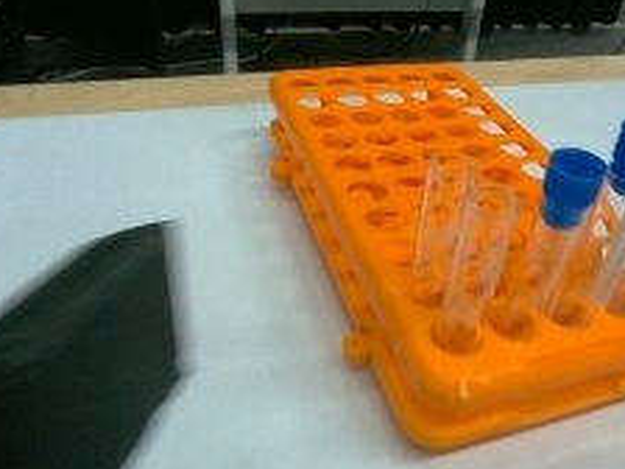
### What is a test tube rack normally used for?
It is used to hold test tubes upright.

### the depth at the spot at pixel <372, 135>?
12.2 in

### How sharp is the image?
Somewhat soft and low resolution.

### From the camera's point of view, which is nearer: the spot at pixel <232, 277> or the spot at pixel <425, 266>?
The spot at pixel <425, 266>

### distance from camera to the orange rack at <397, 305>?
8.3 in

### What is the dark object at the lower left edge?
It looks like part of the gripper, dark and blurry.

